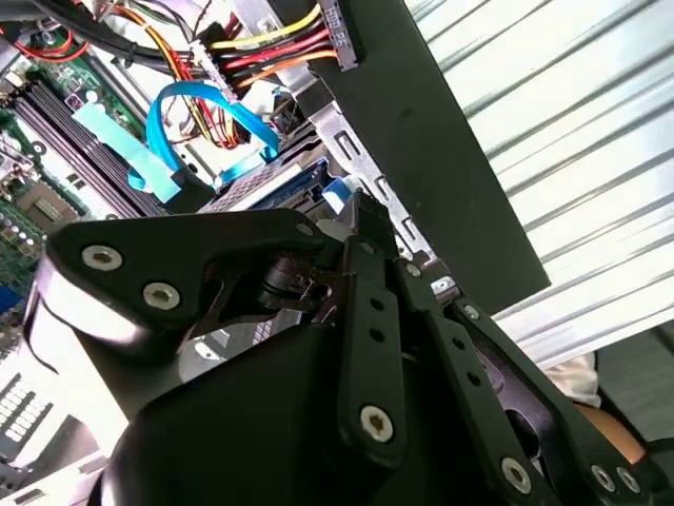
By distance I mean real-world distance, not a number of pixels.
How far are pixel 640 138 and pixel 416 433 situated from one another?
1.157ft

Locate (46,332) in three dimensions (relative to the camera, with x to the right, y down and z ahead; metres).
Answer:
(-0.051, 0.014, 0.073)

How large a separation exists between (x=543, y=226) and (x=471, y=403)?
32.8cm

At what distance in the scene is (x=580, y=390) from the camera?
0.74m

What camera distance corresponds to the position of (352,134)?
15.9 cm

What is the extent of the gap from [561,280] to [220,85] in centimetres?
36.2

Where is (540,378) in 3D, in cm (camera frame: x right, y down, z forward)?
(5.2, 3.3, 10.6)

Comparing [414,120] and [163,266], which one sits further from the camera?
[414,120]

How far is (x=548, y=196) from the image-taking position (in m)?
0.35

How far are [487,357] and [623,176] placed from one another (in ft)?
1.02

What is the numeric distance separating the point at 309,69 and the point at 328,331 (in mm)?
100

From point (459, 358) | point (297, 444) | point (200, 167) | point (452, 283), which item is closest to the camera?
point (297, 444)

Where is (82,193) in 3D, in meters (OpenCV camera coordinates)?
(-0.209, -0.047, 0.341)

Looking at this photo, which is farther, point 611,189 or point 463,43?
point 611,189

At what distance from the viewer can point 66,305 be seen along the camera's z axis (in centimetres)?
6.8

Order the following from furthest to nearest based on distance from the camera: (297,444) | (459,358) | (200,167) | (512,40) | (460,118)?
(200,167) → (512,40) → (460,118) → (459,358) → (297,444)

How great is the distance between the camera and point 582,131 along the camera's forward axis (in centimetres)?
32.0

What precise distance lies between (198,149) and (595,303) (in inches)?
15.44

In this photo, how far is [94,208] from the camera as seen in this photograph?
13.71 inches

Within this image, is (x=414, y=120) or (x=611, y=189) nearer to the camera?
(x=414, y=120)

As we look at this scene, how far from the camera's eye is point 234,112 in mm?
209

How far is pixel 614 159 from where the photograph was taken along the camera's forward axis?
1.085ft

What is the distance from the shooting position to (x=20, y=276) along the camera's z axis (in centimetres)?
38.6
